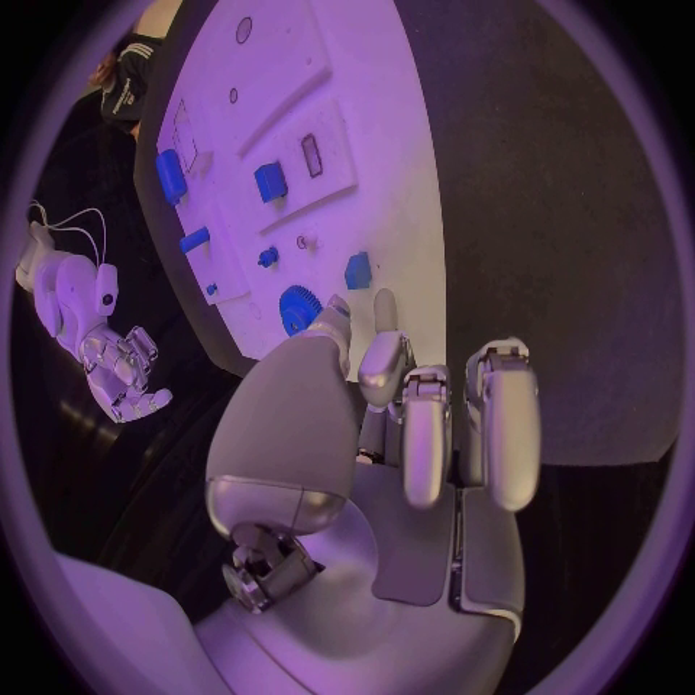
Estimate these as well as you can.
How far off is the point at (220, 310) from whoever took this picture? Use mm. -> 308 millimetres
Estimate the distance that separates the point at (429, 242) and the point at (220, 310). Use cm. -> 34.6 centimetres
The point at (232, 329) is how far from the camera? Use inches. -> 12.7 inches
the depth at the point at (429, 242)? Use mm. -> 115 millimetres
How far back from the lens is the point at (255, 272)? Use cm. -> 20.9 centimetres
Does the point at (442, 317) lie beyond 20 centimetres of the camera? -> no
